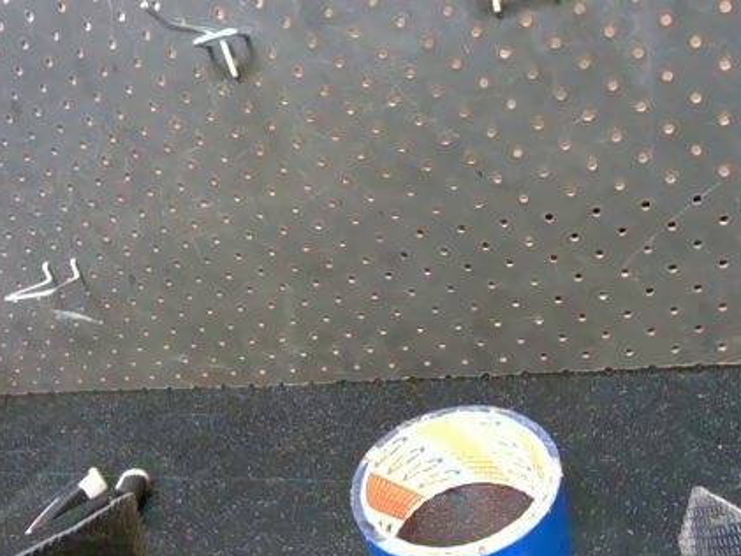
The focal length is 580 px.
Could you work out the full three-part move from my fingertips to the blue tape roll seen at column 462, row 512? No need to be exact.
Right by 0.02 m; down by 0.15 m; forward by 0.14 m
